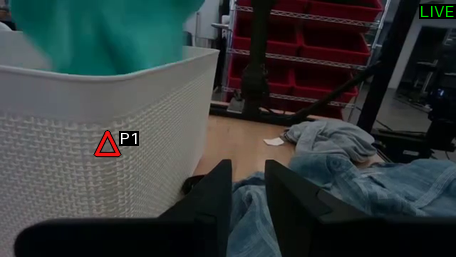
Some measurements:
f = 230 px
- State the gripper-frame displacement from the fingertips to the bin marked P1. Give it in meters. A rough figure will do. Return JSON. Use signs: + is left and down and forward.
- {"left_m": 0.07, "down_m": -0.01, "forward_m": 0.01}
